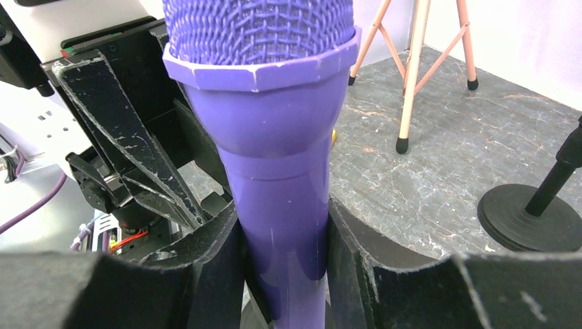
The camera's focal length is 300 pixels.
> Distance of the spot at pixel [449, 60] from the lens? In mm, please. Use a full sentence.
The range from the camera to the spot at pixel [449, 60] is 708 millimeters.
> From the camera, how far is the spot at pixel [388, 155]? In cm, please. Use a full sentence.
The estimated depth of the spot at pixel [388, 155] from the camera is 50.1 centimeters.
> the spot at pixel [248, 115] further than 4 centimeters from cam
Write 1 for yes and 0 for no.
1
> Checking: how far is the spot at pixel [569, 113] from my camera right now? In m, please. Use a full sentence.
Looking through the camera, the spot at pixel [569, 113] is about 0.520 meters away.
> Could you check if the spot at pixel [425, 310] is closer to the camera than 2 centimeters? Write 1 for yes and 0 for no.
0
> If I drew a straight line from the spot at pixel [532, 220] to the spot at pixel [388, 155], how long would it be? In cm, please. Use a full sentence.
The Euclidean distance from the spot at pixel [532, 220] to the spot at pixel [388, 155] measures 21.0 centimeters.
